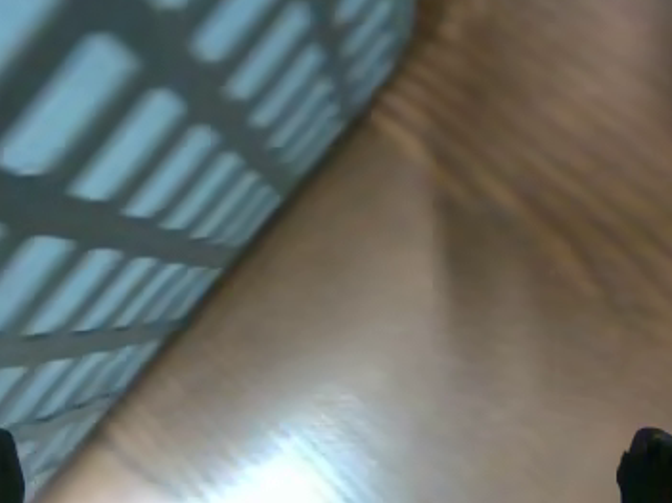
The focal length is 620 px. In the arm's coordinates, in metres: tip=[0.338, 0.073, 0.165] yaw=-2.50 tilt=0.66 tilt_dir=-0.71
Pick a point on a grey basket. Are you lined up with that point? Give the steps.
Grey basket: at (39, 121)
Where the gripper would land if lowered vertically: (380, 400)
Gap right in the image ≈ -0.041 m
Gap up in the image ≈ 0.053 m
Image right, in the arm's axes = (cos(yaw), sin(yaw)) = (cos(-2.50), sin(-2.50)) = (-0.801, -0.598)
Image up, in the arm's axes = (-sin(yaw), cos(yaw)) = (0.598, -0.801)
Move = gap right × image right + gap up × image up = -0.041 × (-0.801, -0.598) + 0.053 × (0.598, -0.801) = (0.065, -0.018) m
Goal = tip + move = (0.338, 0.073) + (0.065, -0.018) = (0.403, 0.055) m
Distance to move = √(0.065² + (-0.018)²) = 0.067 m
Lined up (within 0.02 m)? 0.067 ≥ 0.02, so no
